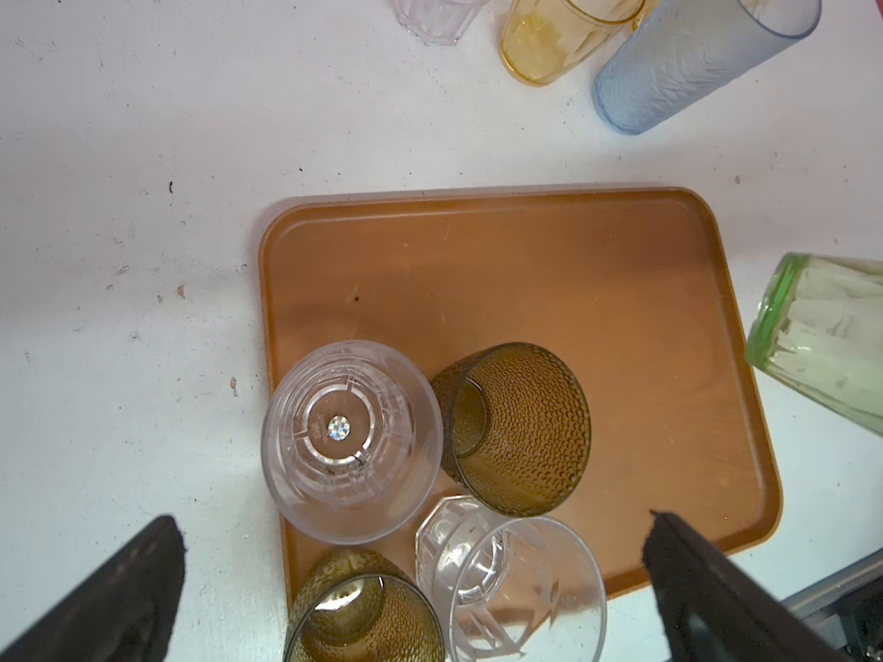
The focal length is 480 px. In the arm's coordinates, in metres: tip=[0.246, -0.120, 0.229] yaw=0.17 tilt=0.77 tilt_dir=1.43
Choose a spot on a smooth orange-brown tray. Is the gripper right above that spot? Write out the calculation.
Smooth orange-brown tray: at (592, 274)
Going straight down, the gripper lands at: (309, 458)
Offset right in the picture ≈ 0.215 m
Offset up in the picture ≈ 0.122 m
Picture right, in the arm's axes = (cos(yaw), sin(yaw)) = (cos(0.17), sin(0.17)) = (0.986, 0.169)
Picture up, in the arm's axes = (-sin(yaw), cos(yaw)) = (-0.169, 0.986)
Move = offset right * picture right + offset up * picture up = 0.215 * (0.986, 0.169) + 0.122 * (-0.169, 0.986) = (0.191, 0.157) m
Target = tip + move = (0.246, -0.120) + (0.191, 0.157) = (0.437, 0.037) m
Distance to move = sqrt(0.191^2 + 0.157^2) = 0.247 m
Lined up (within 0.02 m)? 0.247 >= 0.02, so no
